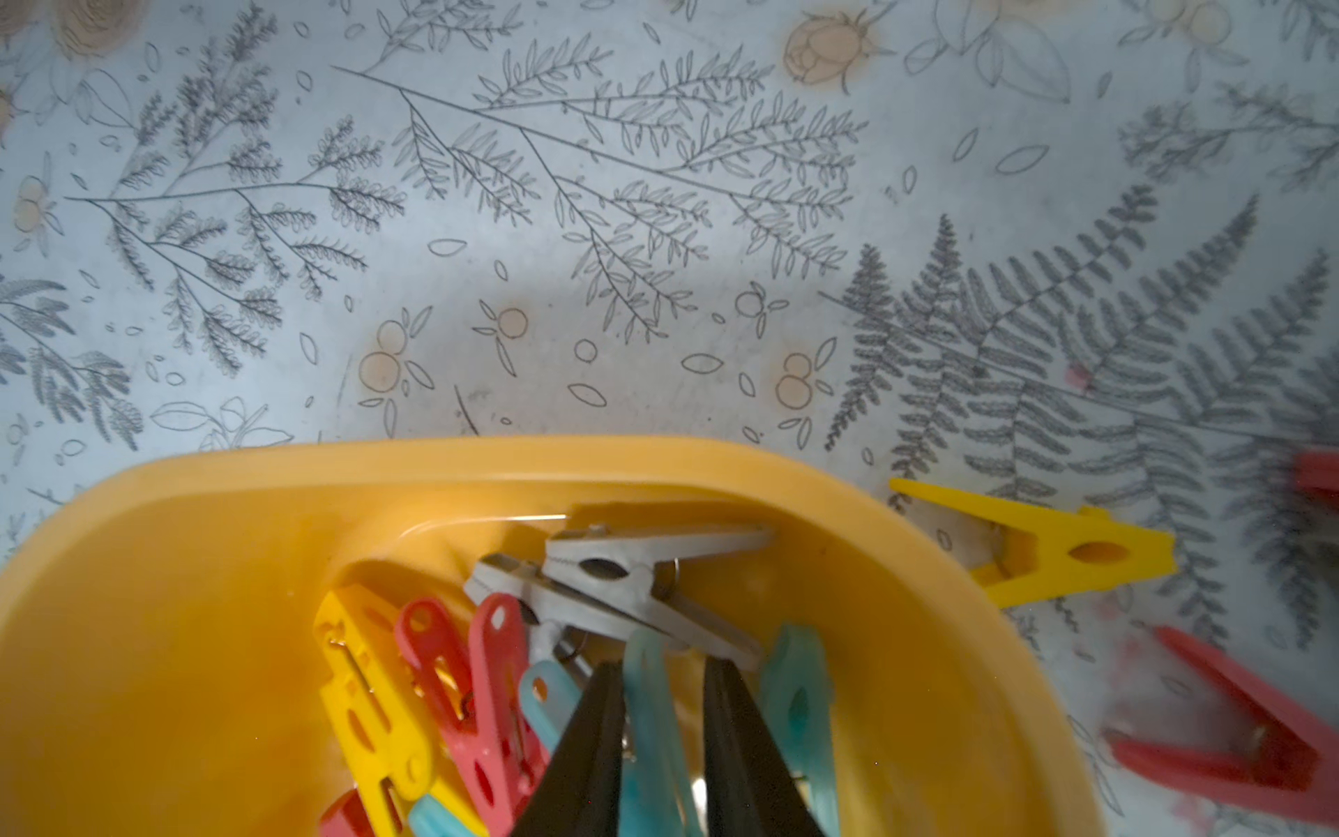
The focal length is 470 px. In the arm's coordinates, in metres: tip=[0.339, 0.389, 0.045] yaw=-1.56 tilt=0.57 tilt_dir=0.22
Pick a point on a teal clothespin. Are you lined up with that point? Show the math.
Teal clothespin: at (652, 697)
Where the gripper would land: (665, 686)
Offset right in the picture ≈ -0.002 m
Offset up in the picture ≈ 0.000 m
Picture right, in the arm's axes = (cos(yaw), sin(yaw)) = (cos(-1.56), sin(-1.56)) = (0.011, -1.000)
Picture up, in the arm's axes = (-sin(yaw), cos(yaw)) = (1.000, 0.011)
Move = offset right · picture right + offset up · picture up = -0.002 · (0.011, -1.000) + 0.000 · (1.000, 0.011) = (0.000, 0.002) m
Target = tip + move = (0.339, 0.389) + (0.000, 0.002) = (0.339, 0.391) m
Distance to move = √(0.000² + 0.002²) = 0.002 m
Lined up (within 0.02 m)? 0.002 < 0.02, so yes
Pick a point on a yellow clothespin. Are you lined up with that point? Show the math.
Yellow clothespin: at (1050, 550)
Where the gripper would land: (665, 686)
Offset right in the picture ≈ 0.082 m
Offset up in the picture ≈ 0.025 m
Picture right, in the arm's axes = (cos(yaw), sin(yaw)) = (cos(-1.56), sin(-1.56)) = (0.011, -1.000)
Picture up, in the arm's axes = (-sin(yaw), cos(yaw)) = (1.000, 0.011)
Move = offset right · picture right + offset up · picture up = 0.082 · (0.011, -1.000) + 0.025 · (1.000, 0.011) = (0.026, -0.082) m
Target = tip + move = (0.339, 0.389) + (0.026, -0.082) = (0.365, 0.307) m
Distance to move = √(0.026² + (-0.082)²) = 0.086 m
Lined up (within 0.02 m)? 0.086 ≥ 0.02, so no
